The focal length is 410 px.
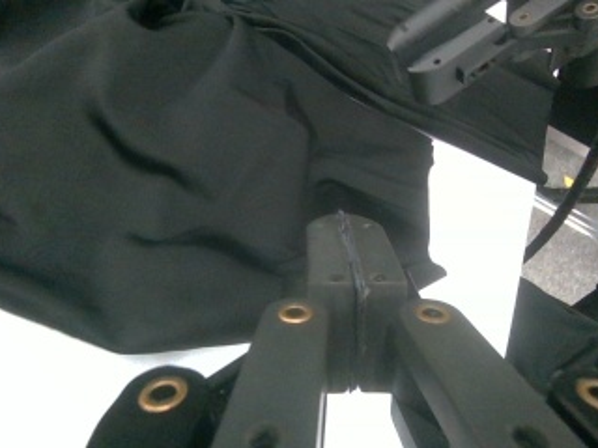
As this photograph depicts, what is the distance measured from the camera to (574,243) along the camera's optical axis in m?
1.126

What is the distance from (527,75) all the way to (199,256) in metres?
0.264

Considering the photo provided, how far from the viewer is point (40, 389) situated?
0.130m

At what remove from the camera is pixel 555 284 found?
1.034m

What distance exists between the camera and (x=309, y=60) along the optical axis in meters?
0.246

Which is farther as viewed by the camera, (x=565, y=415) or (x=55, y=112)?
(x=55, y=112)

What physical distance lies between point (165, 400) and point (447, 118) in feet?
0.778

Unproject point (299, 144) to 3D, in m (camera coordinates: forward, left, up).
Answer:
(0.211, 0.000, 0.041)

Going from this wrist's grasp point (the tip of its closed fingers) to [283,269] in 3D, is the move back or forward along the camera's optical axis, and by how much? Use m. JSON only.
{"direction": "forward", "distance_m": 0.063}

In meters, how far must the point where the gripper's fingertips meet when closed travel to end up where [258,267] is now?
0.069

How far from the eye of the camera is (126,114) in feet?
0.631

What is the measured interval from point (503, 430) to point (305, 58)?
0.236 metres

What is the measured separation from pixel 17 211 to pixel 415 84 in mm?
175

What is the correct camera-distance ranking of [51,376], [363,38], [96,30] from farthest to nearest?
[363,38] > [96,30] > [51,376]

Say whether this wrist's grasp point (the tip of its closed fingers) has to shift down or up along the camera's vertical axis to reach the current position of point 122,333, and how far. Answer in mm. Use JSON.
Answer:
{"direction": "down", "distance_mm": 32}

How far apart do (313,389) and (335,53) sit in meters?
0.239

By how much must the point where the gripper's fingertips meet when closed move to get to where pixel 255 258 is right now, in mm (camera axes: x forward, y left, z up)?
(63, 29, -7)

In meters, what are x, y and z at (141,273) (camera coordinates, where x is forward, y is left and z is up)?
(0.159, 0.062, -0.019)

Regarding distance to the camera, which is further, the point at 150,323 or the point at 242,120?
the point at 242,120

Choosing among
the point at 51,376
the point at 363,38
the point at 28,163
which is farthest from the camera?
the point at 363,38

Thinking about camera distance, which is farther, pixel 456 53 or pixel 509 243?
pixel 509 243

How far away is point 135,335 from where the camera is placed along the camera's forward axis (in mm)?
147

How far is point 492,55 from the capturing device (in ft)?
0.576

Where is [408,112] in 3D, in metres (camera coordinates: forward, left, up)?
(0.244, -0.066, 0.067)

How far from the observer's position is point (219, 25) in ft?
0.774

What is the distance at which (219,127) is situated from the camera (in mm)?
204
